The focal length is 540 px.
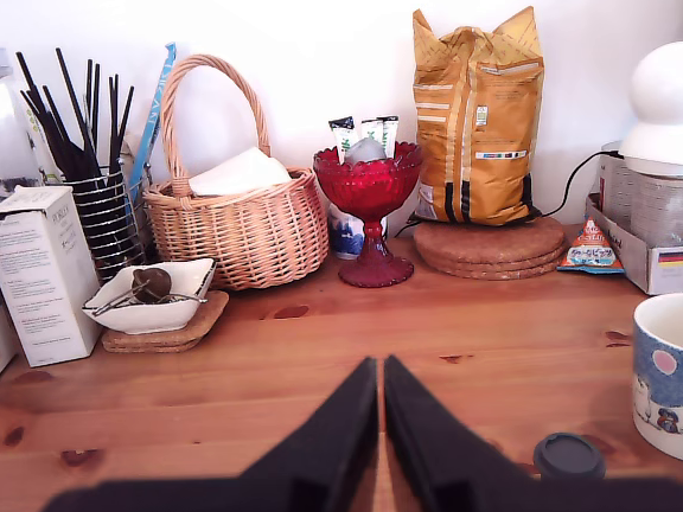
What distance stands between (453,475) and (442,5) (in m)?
0.69

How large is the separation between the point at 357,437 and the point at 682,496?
2.11 inches

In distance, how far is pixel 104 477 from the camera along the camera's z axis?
38.2cm

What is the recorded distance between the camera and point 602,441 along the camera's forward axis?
34.9 centimetres

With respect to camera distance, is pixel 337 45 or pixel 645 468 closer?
pixel 645 468

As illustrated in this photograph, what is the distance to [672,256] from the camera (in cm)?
51.0

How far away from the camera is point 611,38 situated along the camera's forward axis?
0.68 m

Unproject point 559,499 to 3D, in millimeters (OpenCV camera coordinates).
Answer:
(22, 24, 54)

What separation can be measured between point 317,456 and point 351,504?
0.043ft

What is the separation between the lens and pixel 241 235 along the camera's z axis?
60.4cm

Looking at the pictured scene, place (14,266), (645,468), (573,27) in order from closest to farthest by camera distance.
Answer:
(645,468) < (14,266) < (573,27)

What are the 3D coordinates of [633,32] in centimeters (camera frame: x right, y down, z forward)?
(37.2, -28.5, 67.2)

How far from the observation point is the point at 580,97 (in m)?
0.70

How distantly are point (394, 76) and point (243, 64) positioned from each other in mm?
197

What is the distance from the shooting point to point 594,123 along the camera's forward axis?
0.72m

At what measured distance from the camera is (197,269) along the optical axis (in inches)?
23.03

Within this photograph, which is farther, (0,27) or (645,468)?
(0,27)

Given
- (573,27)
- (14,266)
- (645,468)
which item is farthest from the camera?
(573,27)

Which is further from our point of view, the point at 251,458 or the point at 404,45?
the point at 404,45

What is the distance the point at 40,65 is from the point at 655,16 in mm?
788

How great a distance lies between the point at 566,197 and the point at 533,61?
233 millimetres

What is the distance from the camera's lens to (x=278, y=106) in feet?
2.37

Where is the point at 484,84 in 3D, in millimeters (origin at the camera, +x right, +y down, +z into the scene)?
(162, -195, 604)
